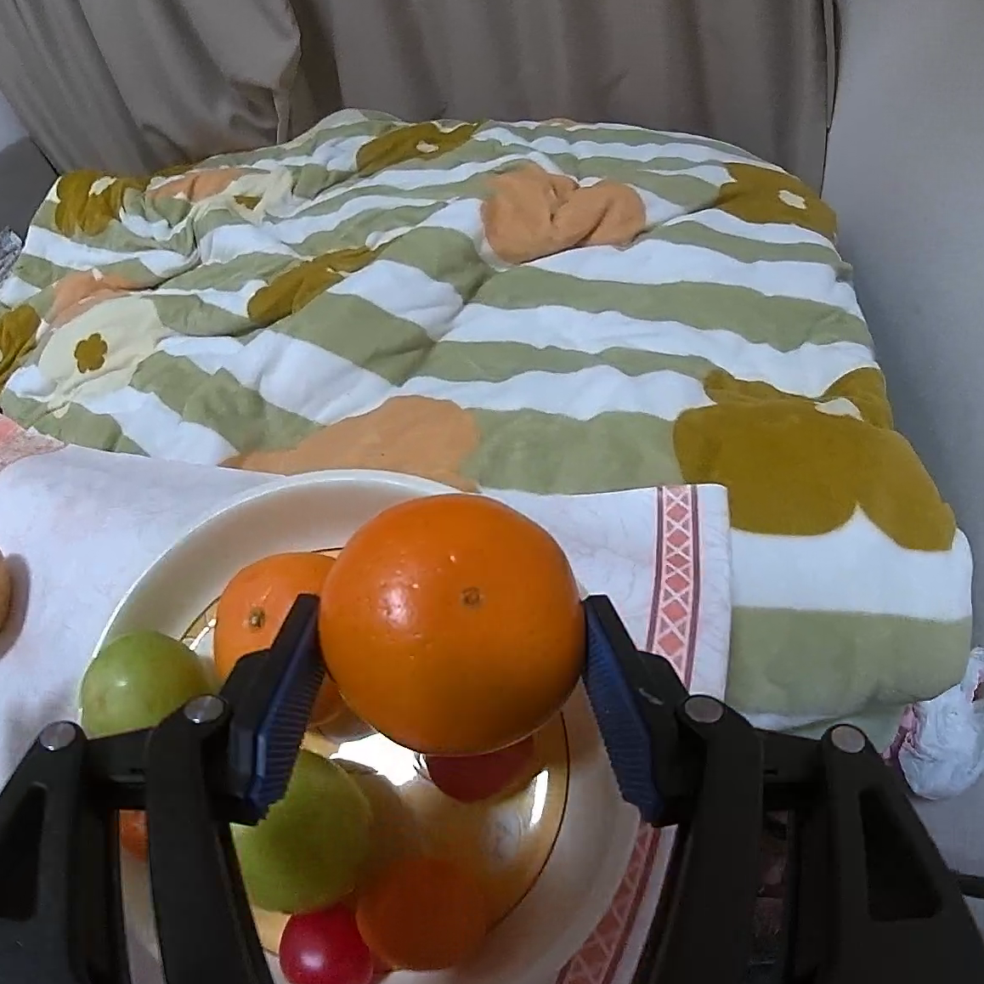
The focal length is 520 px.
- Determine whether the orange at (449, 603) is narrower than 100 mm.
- yes
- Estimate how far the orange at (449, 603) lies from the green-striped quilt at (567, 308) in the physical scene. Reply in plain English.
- The vector from the green-striped quilt at (567, 308) to the orange at (449, 603) has a length of 521 mm.
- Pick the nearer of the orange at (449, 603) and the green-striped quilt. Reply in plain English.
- Of the two, the orange at (449, 603) and the green-striped quilt, the one nearest the camera is the orange.
